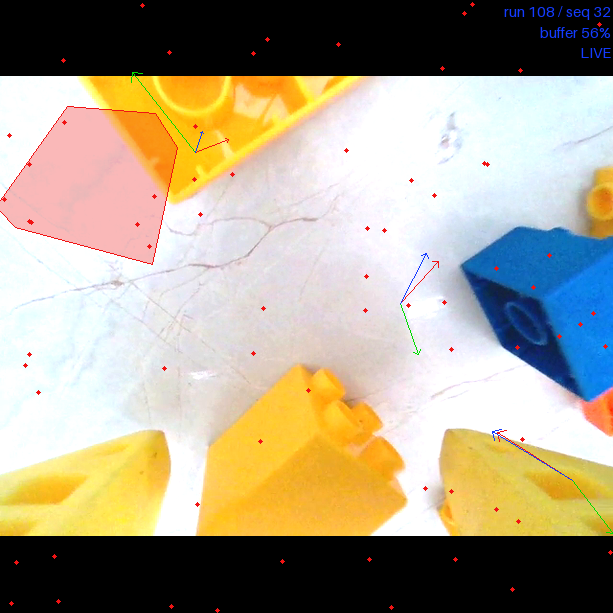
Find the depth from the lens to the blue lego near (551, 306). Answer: Around 76 millimetres
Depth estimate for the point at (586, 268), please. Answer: Around 75 millimetres
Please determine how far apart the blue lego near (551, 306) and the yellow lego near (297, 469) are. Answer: Around 62 millimetres
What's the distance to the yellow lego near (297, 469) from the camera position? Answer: Around 80 millimetres
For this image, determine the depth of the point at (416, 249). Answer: Around 100 millimetres
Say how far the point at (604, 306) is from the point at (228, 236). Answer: Around 84 millimetres
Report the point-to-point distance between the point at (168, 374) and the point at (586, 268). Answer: Around 101 millimetres
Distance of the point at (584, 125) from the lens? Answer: Around 95 millimetres
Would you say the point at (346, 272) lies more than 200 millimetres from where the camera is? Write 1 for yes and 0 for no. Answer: 0
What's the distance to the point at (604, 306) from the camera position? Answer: Around 77 millimetres
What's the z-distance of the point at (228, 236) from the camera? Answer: Around 93 millimetres
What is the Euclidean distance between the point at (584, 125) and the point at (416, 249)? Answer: Around 53 millimetres
